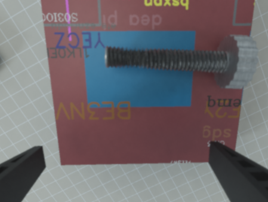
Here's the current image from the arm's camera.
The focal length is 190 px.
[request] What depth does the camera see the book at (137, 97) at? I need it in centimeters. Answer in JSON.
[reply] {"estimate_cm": 12.2}
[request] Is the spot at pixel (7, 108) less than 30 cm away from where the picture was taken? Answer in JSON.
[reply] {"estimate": true}
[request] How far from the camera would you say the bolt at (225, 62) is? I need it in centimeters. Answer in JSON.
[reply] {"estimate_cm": 9.7}
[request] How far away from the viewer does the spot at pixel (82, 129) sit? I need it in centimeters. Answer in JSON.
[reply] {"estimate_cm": 12.8}
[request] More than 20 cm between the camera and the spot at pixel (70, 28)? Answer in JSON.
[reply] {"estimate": false}
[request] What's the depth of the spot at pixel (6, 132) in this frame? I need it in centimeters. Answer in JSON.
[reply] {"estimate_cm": 15.6}
